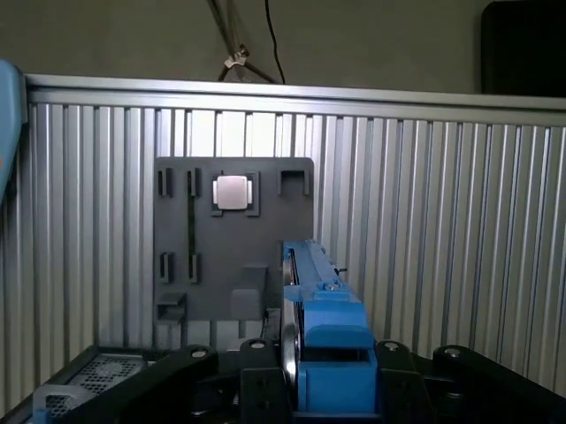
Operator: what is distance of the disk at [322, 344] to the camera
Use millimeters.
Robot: roughly 97 millimeters
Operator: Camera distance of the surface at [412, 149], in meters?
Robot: roughly 0.461 meters
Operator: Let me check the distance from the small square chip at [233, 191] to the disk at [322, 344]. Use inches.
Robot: roughly 13.9 inches
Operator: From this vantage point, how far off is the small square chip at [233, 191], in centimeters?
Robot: roughly 43.6 centimeters
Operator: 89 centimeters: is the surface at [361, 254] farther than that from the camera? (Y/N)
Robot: N
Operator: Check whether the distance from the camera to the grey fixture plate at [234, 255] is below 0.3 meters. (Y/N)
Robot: N
